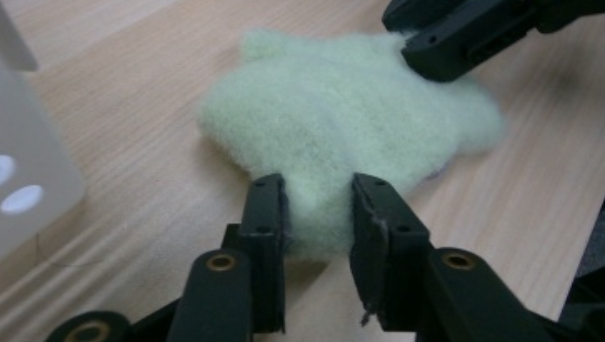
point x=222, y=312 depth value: 5.4 centimetres
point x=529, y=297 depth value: 12.7 centimetres
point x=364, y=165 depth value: 10.1 centimetres
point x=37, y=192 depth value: 8.6 centimetres
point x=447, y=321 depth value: 5.8 centimetres
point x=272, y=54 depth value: 12.6 centimetres
